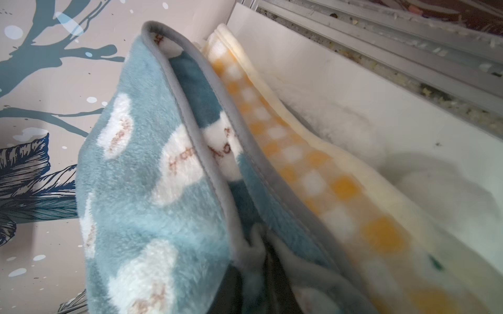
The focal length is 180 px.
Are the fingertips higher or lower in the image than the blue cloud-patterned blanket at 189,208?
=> lower
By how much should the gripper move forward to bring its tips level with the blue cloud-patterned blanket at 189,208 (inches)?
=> ~0.8 inches
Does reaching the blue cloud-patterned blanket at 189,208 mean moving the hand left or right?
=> left
